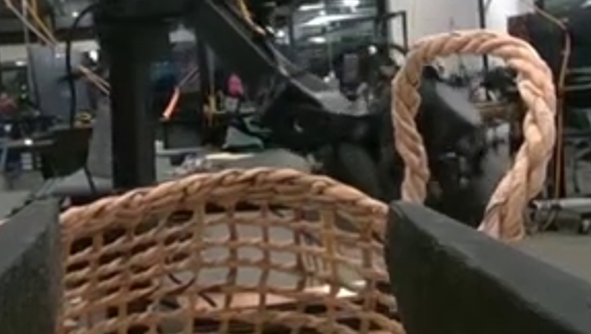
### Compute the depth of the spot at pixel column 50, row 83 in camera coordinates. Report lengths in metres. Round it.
4.05 m

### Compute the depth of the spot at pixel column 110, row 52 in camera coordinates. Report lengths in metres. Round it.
0.70 m

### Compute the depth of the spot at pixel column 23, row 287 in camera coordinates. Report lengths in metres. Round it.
0.08 m

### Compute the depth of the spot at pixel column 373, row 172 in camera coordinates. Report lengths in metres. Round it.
0.60 m

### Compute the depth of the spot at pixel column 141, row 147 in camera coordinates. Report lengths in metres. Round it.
0.72 m

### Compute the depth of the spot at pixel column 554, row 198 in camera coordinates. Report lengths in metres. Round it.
4.80 m

